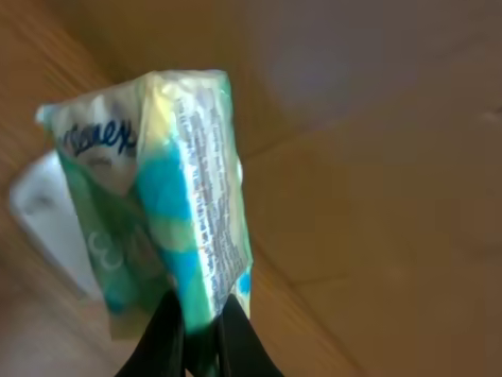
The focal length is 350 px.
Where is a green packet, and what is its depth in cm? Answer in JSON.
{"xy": [143, 133], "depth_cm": 6.9}
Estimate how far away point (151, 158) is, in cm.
6.9
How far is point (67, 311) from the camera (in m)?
0.222
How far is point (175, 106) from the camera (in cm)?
7.0
